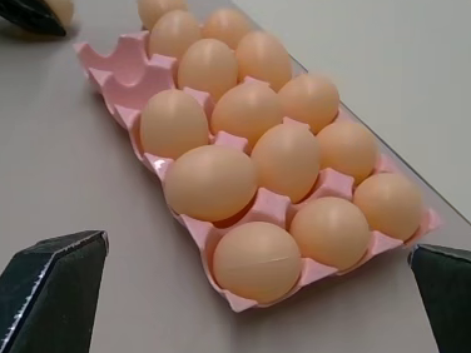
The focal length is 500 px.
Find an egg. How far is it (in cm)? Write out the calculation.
Pixel: (257, 264)
Opposite edges: (216, 246), (300, 274)
Size in the image = √((300 - 216)² + (274 - 246)²) = 89 px
True size ≈ 4.2 cm
Depth = focal length · true size / size in the image = 500 · 4.2 / 89 = 23.6 cm
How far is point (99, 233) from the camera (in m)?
0.100
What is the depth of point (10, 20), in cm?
37.9
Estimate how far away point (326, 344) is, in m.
0.247
